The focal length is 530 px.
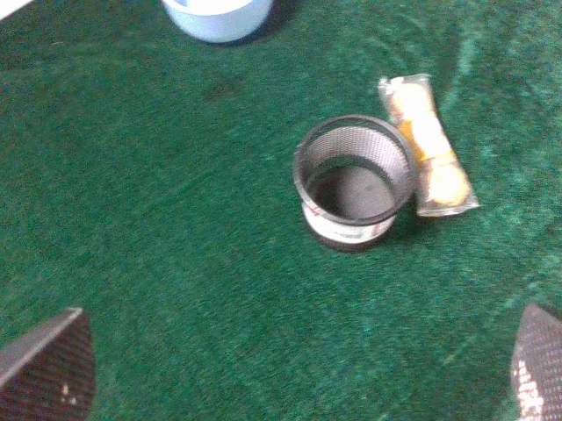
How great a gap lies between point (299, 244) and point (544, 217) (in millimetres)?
210

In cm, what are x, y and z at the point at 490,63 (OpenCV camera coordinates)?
(19.9, -13.7, 51.2)

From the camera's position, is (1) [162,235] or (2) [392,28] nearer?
(1) [162,235]

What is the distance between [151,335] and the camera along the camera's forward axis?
45.1cm

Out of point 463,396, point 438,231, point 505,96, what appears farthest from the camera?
point 505,96

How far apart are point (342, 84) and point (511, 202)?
187 millimetres

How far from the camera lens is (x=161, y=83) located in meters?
0.530

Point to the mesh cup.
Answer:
[356,183]

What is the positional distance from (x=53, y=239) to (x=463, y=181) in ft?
1.194

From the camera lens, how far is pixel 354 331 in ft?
1.446

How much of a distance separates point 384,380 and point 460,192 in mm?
168

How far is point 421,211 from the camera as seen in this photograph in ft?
1.471

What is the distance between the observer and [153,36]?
54.8 cm

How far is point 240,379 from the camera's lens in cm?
43.5

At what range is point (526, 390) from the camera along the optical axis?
105 millimetres

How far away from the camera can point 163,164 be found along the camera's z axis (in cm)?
50.1

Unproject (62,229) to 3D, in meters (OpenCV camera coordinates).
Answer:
(-0.196, 0.020, 0.486)
